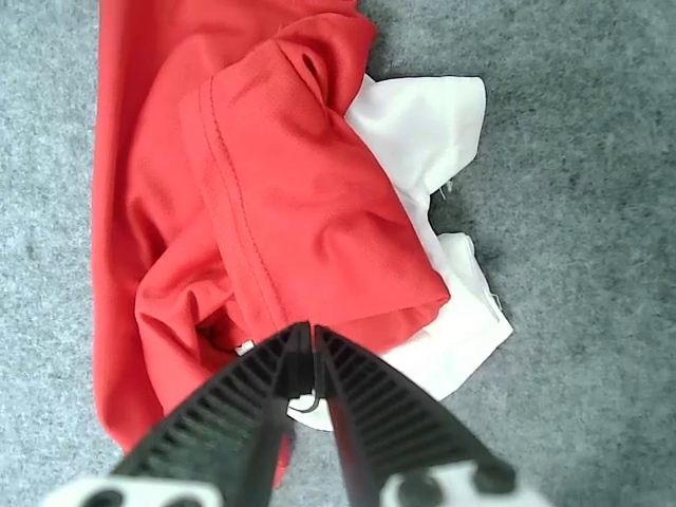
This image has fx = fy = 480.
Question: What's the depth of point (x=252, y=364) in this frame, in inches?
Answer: ~4.5 inches

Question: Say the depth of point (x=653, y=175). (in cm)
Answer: ~22.7 centimeters

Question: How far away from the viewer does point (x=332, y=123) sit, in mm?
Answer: ~191 millimeters

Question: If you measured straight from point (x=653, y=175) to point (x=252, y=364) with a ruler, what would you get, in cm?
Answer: ~21.4 centimeters

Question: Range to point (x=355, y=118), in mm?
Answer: ~202 millimeters

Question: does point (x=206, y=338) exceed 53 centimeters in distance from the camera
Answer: no

